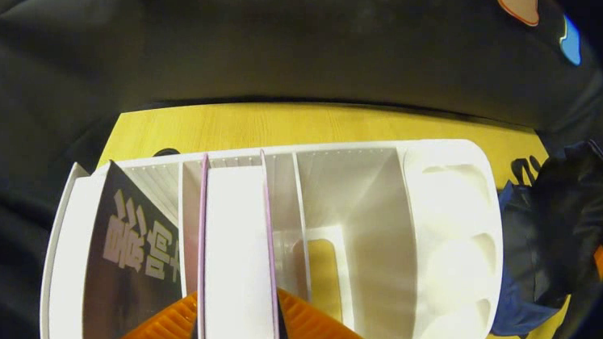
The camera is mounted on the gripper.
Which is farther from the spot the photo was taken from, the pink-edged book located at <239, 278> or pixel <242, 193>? Pixel <242, 193>
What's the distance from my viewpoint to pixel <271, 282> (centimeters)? 11.1 cm
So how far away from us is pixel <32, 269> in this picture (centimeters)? 30.5 cm
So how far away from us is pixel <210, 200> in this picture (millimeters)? 138 mm
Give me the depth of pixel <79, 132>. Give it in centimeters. 38.5 cm
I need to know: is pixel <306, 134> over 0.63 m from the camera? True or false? False
